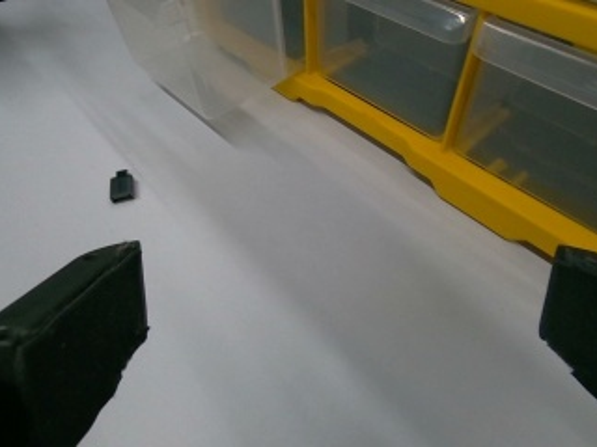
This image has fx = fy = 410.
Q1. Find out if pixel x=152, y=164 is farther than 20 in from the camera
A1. No

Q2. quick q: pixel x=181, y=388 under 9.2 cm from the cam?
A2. No

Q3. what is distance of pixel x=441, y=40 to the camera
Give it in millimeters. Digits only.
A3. 193

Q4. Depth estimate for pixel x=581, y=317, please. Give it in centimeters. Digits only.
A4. 8.0

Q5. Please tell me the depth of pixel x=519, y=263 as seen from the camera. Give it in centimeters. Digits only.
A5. 22.2

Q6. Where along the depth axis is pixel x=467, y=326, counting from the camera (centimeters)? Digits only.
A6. 20.1

